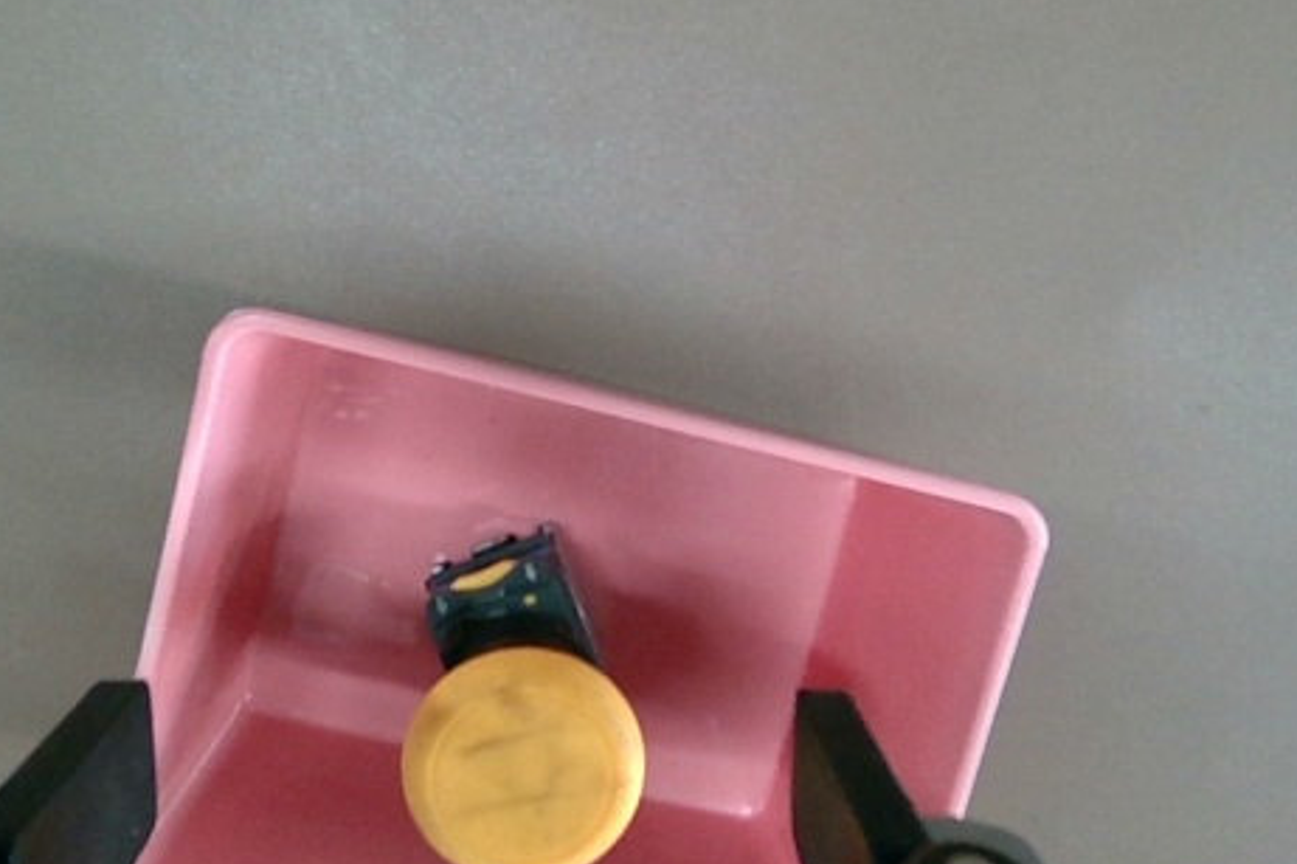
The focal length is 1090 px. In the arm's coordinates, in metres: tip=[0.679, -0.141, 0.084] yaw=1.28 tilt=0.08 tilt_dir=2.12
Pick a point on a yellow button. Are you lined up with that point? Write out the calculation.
Yellow button: pixel (527, 752)
Where the gripper would land: (484, 689)
Gap right in the image ~ 0.007 m
Gap up in the image ~ -0.009 m
Image right, in the arm's axes = (cos(yaw), sin(yaw)) = (cos(1.28), sin(1.28)) = (0.287, 0.958)
Image up, in the arm's axes = (-sin(yaw), cos(yaw)) = (-0.958, 0.287)
Move = gap right * image right + gap up * image up = 0.007 * (0.287, 0.958) + (-0.009) * (-0.958, 0.287) = (0.011, 0.004) m
New position = tip + move = (0.679, -0.141) + (0.011, 0.004) = (0.690, -0.137) m
Length of the move = sqrt(0.011**2 + 0.004**2) = 0.012 m
Lined up (within 0.02 m)? 0.012 < 0.02, so yes
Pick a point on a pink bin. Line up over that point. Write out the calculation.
Pink bin: pixel (752, 567)
Where the gripper would land: (484, 689)
Gap right in the image ~ 0.062 m
Gap up in the image ~ -0.003 m
Image right, in the arm's axes = (cos(yaw), sin(yaw)) = (cos(1.28), sin(1.28)) = (0.287, 0.958)
Image up, in the arm's axes = (-sin(yaw), cos(yaw)) = (-0.958, 0.287)
Move = gap right * image right + gap up * image up = 0.062 * (0.287, 0.958) + (-0.003) * (-0.958, 0.287) = (0.021, 0.059) m
New position = tip + move = (0.679, -0.141) + (0.021, 0.059) = (0.700, -0.082) m
Length of the move = sqrt(0.021**2 + 0.059**2) = 0.063 m
Lined up before moving (within 0.02 m)? 0.063 >= 0.02, so no
